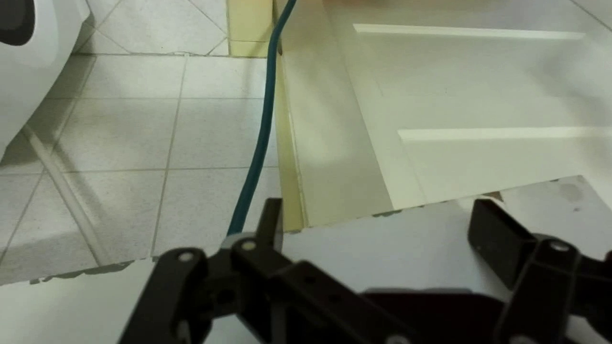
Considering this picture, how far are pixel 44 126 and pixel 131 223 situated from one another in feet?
0.539

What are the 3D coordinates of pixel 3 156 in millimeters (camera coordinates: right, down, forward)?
(-293, -16, 337)

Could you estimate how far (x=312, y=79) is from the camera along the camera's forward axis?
0.475 m

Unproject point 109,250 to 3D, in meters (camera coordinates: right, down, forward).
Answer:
(-0.164, 0.064, 0.289)

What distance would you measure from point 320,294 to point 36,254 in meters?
0.296

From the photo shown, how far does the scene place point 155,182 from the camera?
33.8cm

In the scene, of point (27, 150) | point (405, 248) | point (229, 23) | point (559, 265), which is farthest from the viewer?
point (229, 23)

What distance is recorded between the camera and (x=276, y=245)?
0.438 ft

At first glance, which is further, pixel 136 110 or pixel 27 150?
pixel 136 110

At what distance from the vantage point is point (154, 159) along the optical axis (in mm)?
356

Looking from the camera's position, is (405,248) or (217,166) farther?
(217,166)

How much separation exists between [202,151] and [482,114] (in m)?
0.551

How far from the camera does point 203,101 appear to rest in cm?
42.0

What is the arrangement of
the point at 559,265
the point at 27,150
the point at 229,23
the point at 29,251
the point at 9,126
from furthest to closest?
the point at 229,23 > the point at 27,150 > the point at 29,251 > the point at 9,126 > the point at 559,265

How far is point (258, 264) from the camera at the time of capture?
0.342 ft

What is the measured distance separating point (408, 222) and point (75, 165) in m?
0.322

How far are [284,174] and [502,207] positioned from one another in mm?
223

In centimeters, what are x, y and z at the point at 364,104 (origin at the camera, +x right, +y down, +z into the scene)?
(10.3, -12.9, 65.7)

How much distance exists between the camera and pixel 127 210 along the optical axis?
0.315 metres

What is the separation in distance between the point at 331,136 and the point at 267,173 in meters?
0.090

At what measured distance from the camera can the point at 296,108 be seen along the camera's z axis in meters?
0.431

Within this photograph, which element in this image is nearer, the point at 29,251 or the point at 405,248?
the point at 405,248

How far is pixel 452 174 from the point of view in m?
0.569
